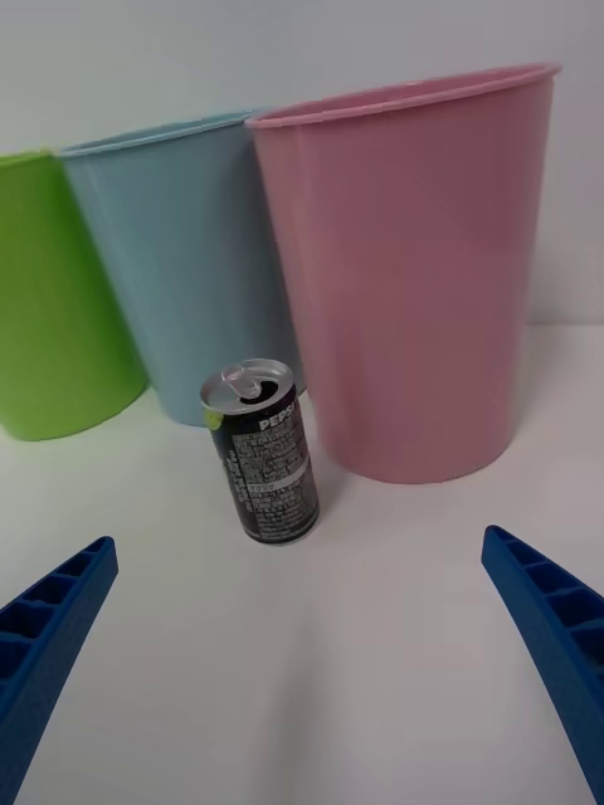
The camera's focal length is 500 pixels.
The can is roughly 4.8 cm across.
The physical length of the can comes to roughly 11.1 cm.
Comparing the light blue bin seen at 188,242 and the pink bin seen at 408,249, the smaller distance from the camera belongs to the pink bin.
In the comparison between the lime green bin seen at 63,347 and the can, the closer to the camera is the can.
